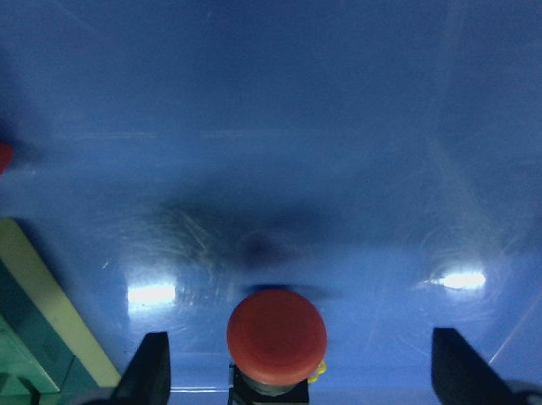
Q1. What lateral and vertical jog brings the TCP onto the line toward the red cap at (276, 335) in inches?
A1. left: 0.3, up: 0.1

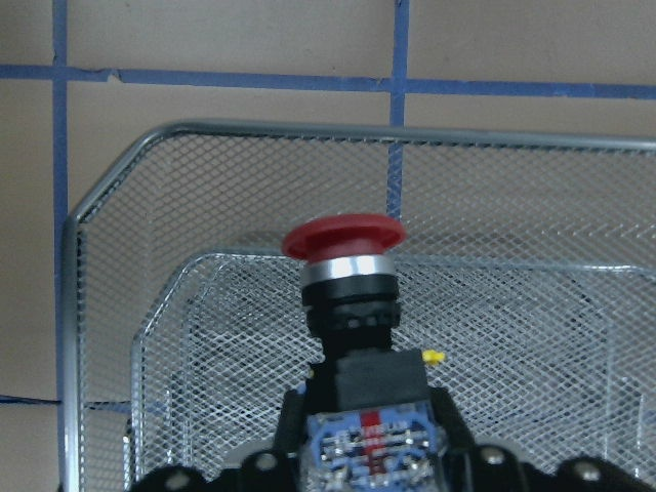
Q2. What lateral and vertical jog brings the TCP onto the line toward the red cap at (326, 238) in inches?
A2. left: 0.5, up: 2.4

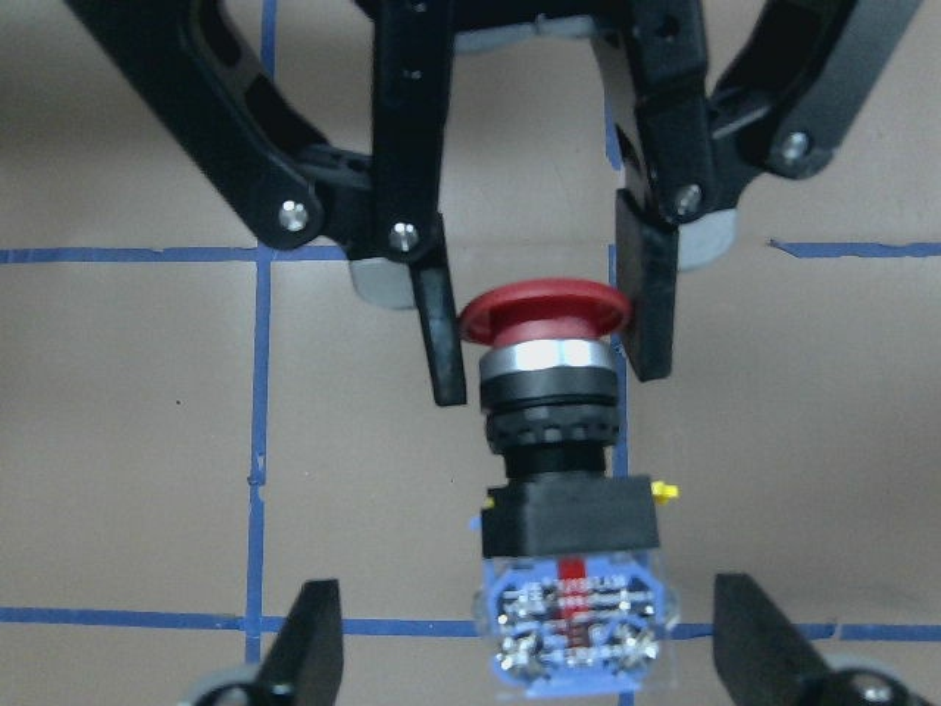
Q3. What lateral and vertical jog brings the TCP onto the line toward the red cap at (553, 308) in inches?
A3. right: 0.3, up: 2.7

